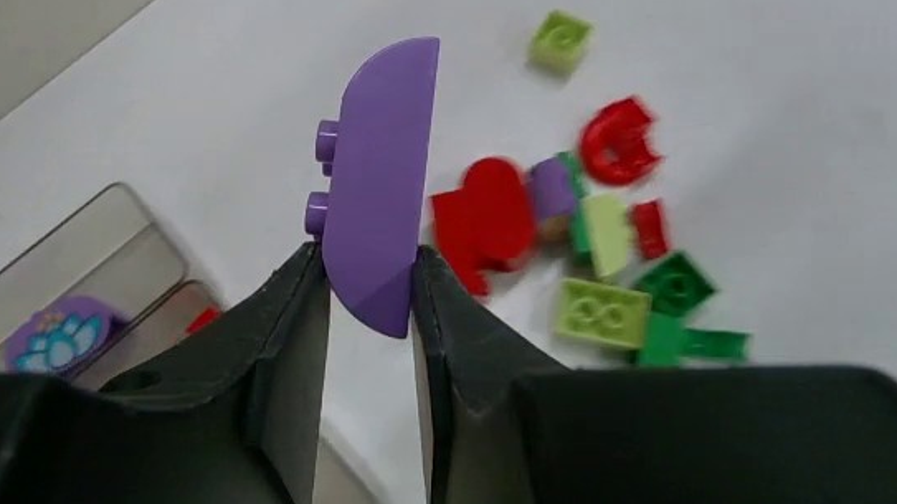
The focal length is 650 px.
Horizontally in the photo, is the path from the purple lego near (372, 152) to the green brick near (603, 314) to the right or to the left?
right
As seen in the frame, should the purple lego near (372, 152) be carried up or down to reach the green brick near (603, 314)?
down
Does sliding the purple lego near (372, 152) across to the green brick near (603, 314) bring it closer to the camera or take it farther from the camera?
farther
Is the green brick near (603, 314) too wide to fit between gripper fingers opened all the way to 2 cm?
Yep.
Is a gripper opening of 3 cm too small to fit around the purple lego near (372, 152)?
Nope.
